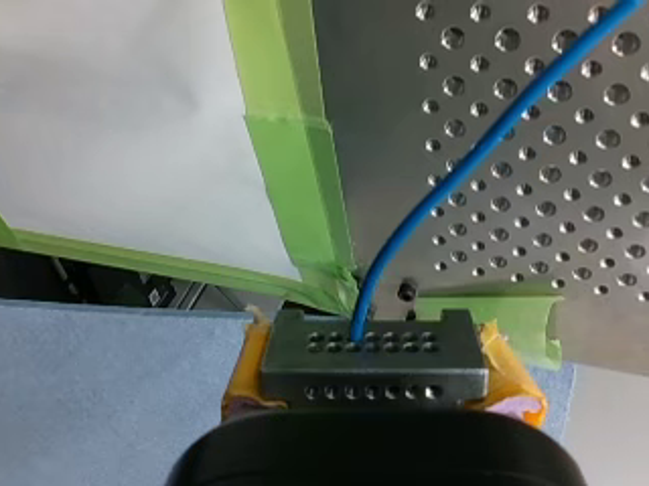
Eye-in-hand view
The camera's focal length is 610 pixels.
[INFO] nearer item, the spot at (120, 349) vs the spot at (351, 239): The spot at (351, 239).
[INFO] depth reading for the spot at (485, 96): 25 cm.
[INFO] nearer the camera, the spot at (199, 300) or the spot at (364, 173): The spot at (364, 173).
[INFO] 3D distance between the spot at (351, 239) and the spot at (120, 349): 21 cm.
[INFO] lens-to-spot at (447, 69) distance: 24 cm.
